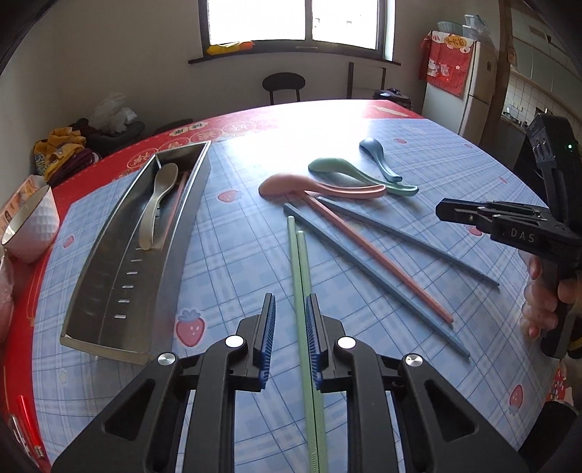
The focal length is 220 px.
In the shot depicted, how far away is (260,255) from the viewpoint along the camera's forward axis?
7.61 inches

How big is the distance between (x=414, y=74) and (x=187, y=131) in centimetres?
201.7

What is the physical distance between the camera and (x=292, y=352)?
0.449ft

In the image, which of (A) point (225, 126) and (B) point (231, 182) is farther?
(A) point (225, 126)

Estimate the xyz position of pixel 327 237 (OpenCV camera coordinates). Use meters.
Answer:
(0.034, -0.004, 0.202)

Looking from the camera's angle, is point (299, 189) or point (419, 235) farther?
point (299, 189)

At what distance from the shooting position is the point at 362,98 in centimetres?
136.8

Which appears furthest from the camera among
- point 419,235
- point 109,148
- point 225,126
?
point 109,148

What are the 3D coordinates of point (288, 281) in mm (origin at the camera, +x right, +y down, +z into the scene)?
(0, 31, 175)

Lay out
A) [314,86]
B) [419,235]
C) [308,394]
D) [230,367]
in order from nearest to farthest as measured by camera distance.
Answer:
[230,367], [308,394], [419,235], [314,86]

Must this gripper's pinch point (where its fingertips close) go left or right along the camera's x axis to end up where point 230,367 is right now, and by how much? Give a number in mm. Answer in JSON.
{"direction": "left", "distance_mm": 20}

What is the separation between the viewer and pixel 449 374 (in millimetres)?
111

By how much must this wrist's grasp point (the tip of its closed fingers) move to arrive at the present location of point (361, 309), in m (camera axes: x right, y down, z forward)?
(0.054, 0.015, 0.026)

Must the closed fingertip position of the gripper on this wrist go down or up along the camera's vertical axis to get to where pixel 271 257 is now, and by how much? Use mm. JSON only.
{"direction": "up", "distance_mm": 22}

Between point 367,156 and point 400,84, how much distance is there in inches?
70.32

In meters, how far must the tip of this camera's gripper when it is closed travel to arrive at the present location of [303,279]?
0.047

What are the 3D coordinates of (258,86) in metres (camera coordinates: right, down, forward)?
(-0.180, -0.895, 1.058)

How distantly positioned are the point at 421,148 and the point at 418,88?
1.887 meters

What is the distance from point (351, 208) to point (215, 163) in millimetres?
211

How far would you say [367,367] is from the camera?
0.206 feet

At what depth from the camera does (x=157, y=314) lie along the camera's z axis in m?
0.118

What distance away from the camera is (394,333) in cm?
14.1

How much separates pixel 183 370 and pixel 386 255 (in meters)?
0.181

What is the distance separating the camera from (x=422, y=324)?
0.143 m

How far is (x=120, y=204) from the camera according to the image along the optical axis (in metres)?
0.192

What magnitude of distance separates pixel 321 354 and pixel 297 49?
1484 millimetres
